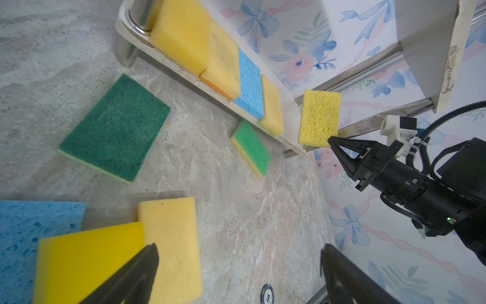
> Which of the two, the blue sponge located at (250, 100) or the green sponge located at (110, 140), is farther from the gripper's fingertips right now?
blue sponge
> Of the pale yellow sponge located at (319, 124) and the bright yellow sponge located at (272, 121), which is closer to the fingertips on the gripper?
bright yellow sponge
